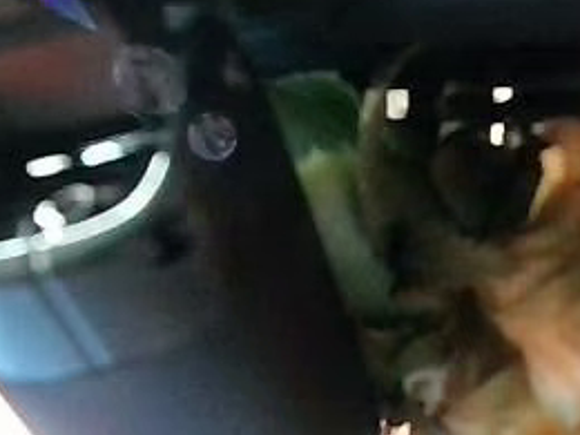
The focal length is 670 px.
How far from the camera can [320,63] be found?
71 millimetres

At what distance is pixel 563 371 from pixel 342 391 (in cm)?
2.6

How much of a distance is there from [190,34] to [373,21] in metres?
0.016

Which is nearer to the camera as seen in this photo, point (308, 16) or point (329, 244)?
point (308, 16)

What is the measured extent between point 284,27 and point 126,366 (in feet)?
0.113

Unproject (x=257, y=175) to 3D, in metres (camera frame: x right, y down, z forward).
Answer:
(-0.003, -0.004, 0.064)

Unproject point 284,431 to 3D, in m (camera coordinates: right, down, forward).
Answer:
(-0.001, 0.023, 0.072)

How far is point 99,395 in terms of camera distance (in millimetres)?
65

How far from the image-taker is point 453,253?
3.13 inches

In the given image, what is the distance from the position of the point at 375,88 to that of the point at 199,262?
2.8 cm

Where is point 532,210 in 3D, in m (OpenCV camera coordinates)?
(0.030, -0.001, 0.081)

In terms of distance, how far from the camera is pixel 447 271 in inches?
3.21

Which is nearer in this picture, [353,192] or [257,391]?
[257,391]

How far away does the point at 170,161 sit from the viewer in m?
0.059

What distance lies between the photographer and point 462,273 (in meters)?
0.081

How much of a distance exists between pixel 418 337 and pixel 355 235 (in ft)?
0.053

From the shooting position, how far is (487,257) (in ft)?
0.260

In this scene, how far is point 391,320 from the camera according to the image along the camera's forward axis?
0.089 m

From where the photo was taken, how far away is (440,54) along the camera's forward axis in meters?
0.063

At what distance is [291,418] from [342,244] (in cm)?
2.7
